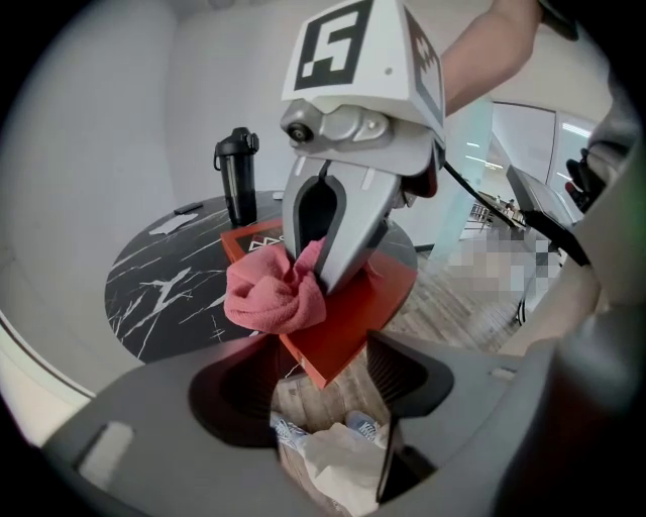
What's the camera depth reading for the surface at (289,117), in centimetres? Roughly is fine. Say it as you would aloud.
nine centimetres
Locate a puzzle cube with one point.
not found
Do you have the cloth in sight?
yes
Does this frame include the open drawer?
no
